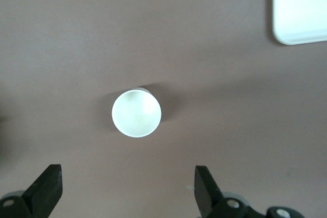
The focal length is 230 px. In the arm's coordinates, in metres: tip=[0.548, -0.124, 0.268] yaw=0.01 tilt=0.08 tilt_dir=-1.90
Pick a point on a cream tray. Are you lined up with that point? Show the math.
Cream tray: at (298, 19)
Spot straight below the gripper: (140, 101)
Error right in the image ≈ 0.283 m
Error up in the image ≈ 0.144 m
Image right, in the arm's axes = (cos(yaw), sin(yaw)) = (cos(0.01), sin(0.01)) = (1.000, 0.010)
Image up, in the arm's axes = (-sin(yaw), cos(yaw)) = (-0.010, 1.000)
Move = error right · image right + error up · image up = 0.283 · (1.000, 0.010) + 0.144 · (-0.010, 1.000) = (0.282, 0.147) m
Target = tip + move = (0.548, -0.124) + (0.282, 0.147) = (0.830, 0.023) m
Distance to move = √(0.282² + 0.147²) = 0.318 m
Lined up (within 0.02 m)? 0.318 ≥ 0.02, so no
